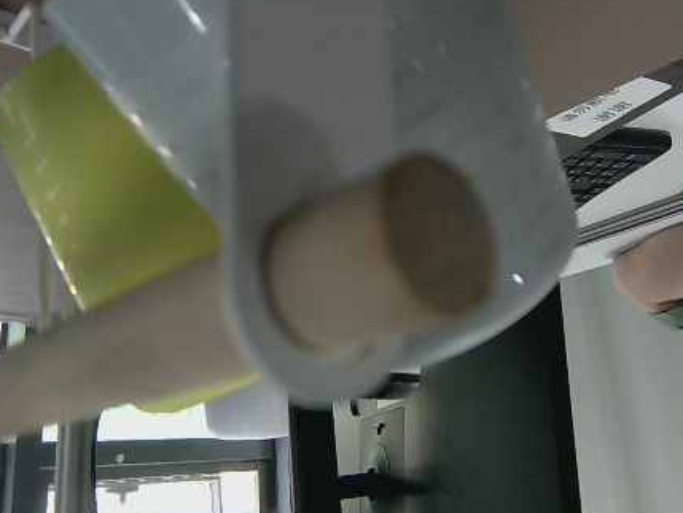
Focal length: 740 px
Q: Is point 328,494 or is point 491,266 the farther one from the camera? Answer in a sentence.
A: In this photo, of point 328,494 and point 491,266, the more distant one is point 328,494.
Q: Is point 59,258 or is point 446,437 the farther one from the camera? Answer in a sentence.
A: In this photo, of point 59,258 and point 446,437, the more distant one is point 446,437.
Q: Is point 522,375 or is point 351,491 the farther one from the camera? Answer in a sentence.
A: In this photo, of point 522,375 and point 351,491, the more distant one is point 351,491.
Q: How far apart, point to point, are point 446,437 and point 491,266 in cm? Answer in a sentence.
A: Point 491,266 lies at a distance from point 446,437 of about 52.8 cm.
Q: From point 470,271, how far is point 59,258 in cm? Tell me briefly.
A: distance from point 470,271 to point 59,258 is roughly 15.6 cm
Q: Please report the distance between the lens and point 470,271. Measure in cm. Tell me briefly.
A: Judging by eye, point 470,271 is 5.6 cm from the camera.
